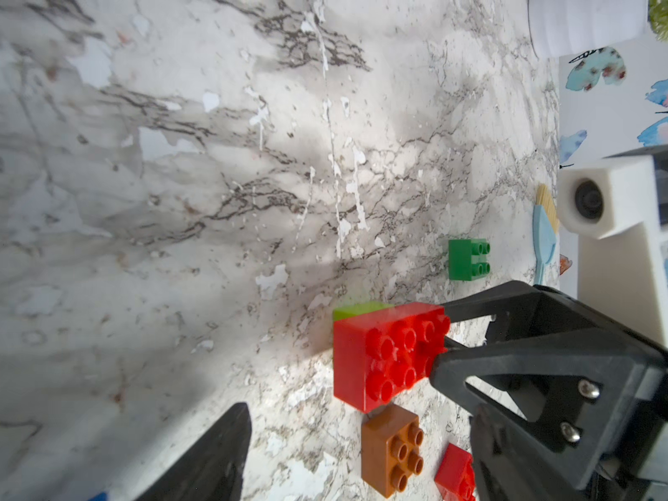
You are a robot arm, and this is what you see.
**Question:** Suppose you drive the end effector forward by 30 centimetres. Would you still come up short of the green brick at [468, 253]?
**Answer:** No.

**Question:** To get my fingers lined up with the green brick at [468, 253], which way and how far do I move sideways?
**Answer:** Right by 87 millimetres.

